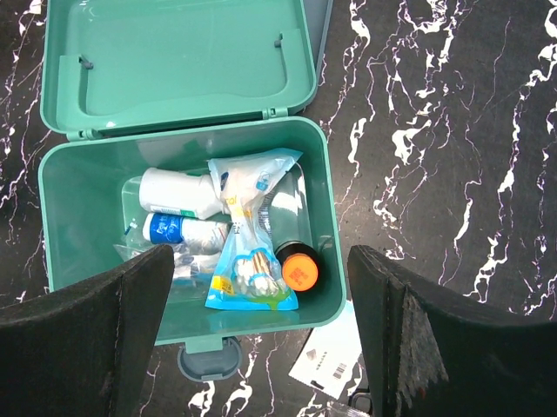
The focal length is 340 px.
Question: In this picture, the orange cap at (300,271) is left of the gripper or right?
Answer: Right.

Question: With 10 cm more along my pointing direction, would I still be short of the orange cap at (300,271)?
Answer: No.

